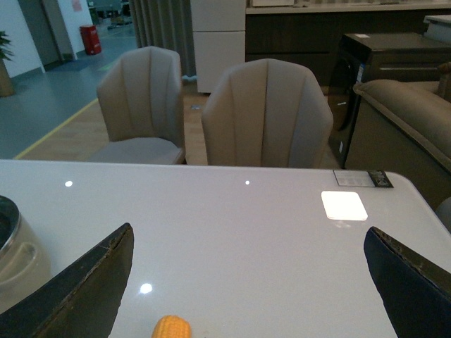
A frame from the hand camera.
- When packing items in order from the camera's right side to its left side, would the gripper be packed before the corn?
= yes
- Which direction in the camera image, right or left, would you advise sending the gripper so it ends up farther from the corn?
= right
